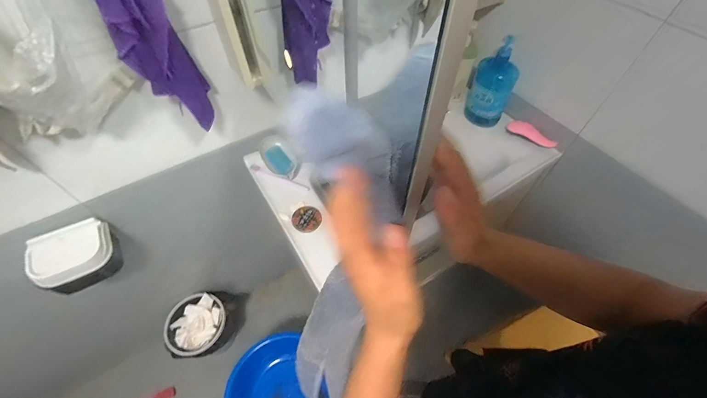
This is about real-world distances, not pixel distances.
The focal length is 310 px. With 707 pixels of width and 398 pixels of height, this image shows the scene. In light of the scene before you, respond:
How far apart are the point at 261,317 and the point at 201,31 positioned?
1199mm

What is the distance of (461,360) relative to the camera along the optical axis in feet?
2.316

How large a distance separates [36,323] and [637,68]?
80.23 inches

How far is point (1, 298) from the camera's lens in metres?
1.116

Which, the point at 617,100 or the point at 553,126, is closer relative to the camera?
the point at 617,100

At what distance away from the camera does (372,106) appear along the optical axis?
9.61 inches

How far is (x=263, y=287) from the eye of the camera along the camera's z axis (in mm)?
1430

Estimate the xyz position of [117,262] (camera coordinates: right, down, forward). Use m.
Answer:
(-0.603, 0.163, 0.796)

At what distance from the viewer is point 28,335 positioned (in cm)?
116.7

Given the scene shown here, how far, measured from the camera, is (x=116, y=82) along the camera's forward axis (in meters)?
0.578

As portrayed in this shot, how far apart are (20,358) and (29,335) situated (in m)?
0.078

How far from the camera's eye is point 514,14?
86.8cm

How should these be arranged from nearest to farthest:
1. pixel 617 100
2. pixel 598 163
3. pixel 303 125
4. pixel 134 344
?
pixel 303 125 → pixel 617 100 → pixel 598 163 → pixel 134 344

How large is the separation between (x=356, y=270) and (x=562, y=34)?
2.862 feet

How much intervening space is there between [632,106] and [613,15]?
20.4 centimetres

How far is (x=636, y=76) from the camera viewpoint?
0.675 m

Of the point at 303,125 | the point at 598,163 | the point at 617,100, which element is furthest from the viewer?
the point at 598,163

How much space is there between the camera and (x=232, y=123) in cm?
79.6

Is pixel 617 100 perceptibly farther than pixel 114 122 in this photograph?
Yes

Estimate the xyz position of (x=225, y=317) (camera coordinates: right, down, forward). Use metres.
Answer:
(-0.480, 0.444, 1.163)

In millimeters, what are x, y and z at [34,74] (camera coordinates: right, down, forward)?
(-414, -162, 404)

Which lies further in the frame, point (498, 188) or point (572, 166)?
point (498, 188)

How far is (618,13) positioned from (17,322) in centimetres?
204.5
